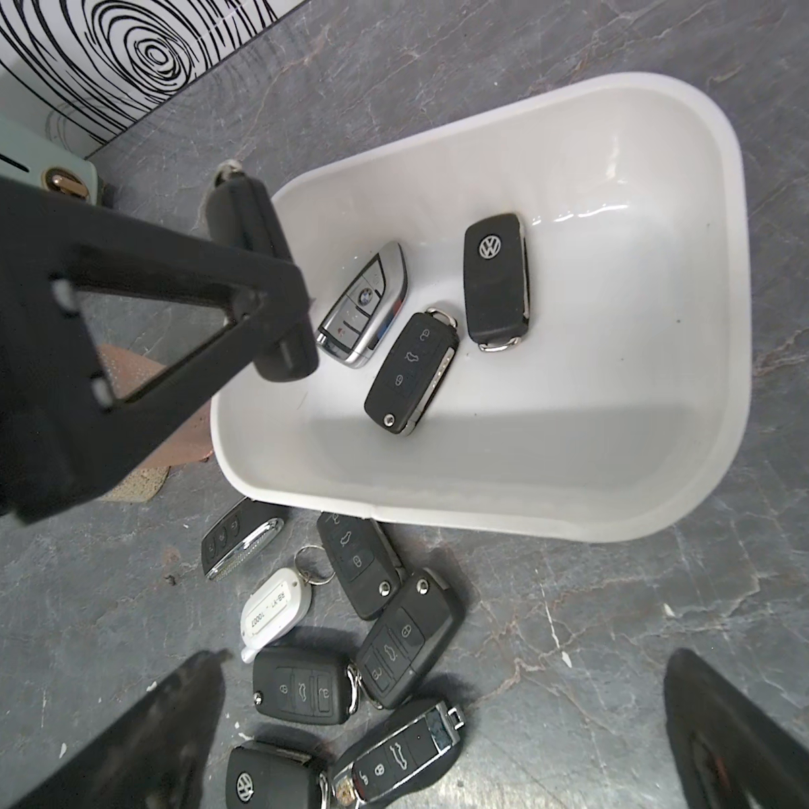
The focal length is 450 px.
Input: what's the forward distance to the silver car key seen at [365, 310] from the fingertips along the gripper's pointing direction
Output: 8.2in
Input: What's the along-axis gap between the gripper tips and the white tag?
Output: 4.9in
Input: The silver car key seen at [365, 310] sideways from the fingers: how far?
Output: left by 2.0in
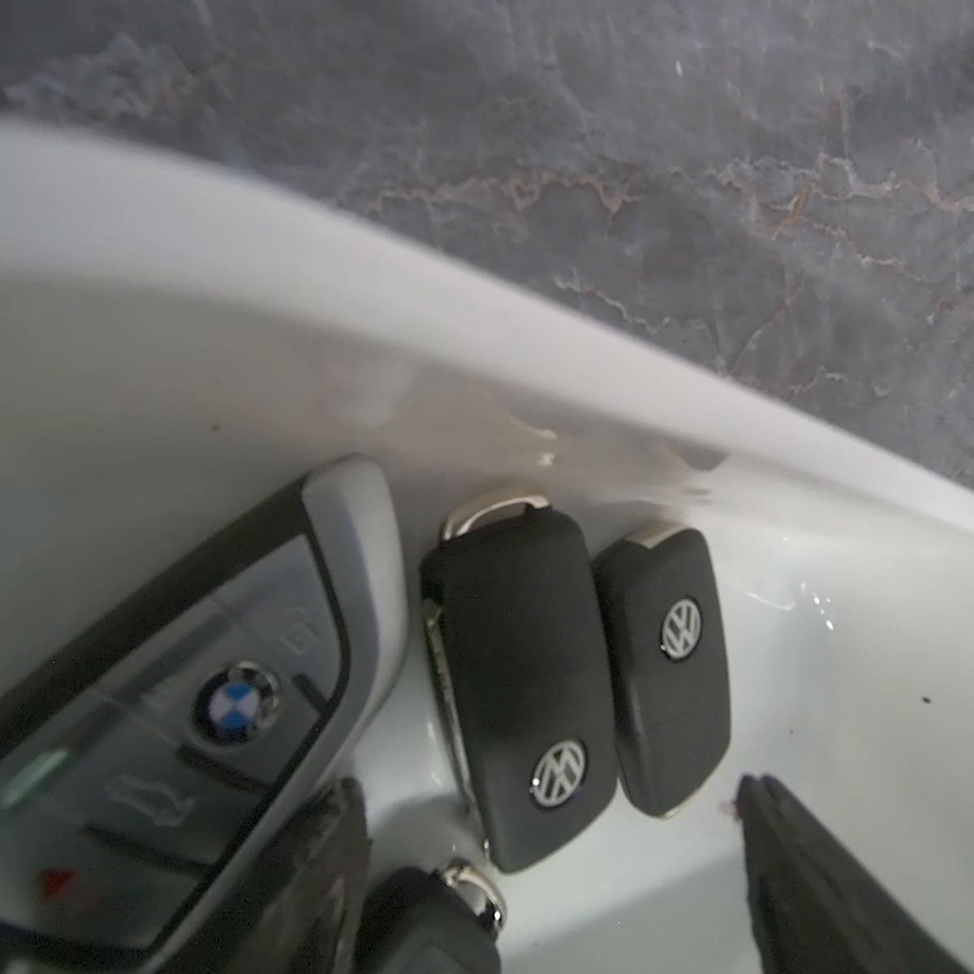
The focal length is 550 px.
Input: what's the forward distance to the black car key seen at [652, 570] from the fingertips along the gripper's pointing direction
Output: 1.3in
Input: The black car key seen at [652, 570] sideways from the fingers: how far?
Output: right by 0.8in
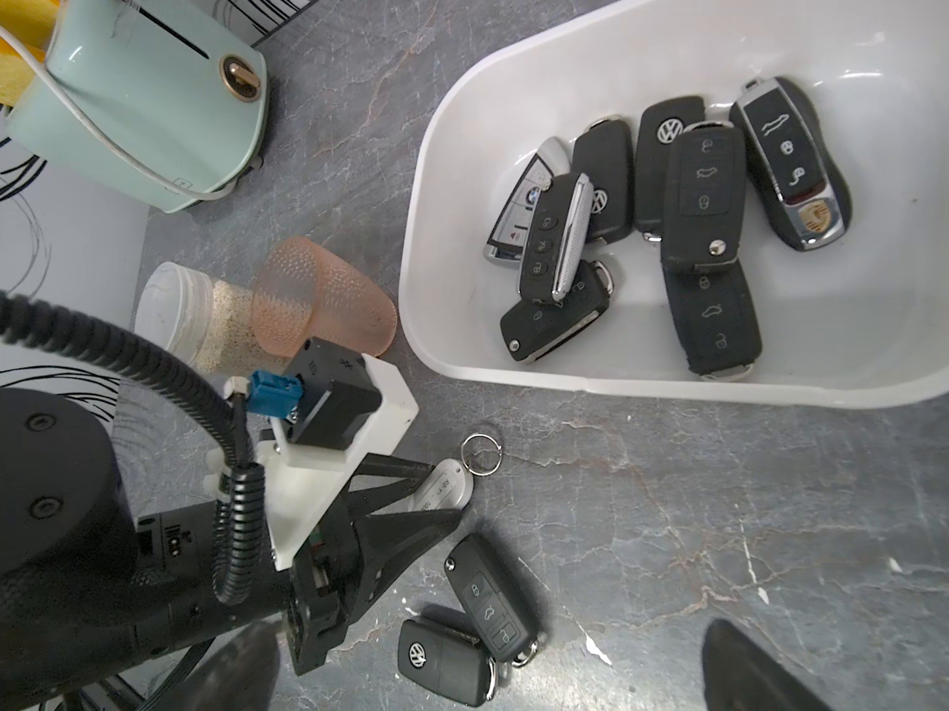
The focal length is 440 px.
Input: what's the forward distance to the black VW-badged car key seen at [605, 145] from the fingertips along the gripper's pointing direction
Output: 8.2in
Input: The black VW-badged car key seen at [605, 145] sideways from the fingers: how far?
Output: right by 2.4in
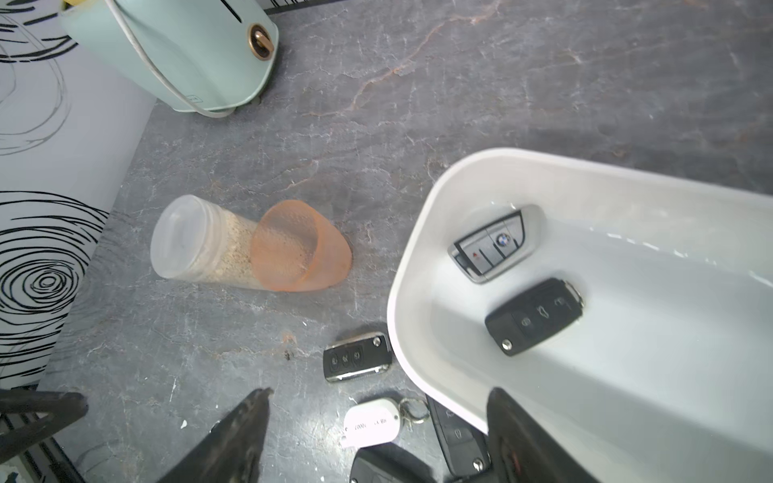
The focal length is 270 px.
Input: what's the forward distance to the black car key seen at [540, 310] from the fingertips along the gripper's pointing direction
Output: 3.7in
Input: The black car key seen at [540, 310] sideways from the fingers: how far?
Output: right by 4.6in
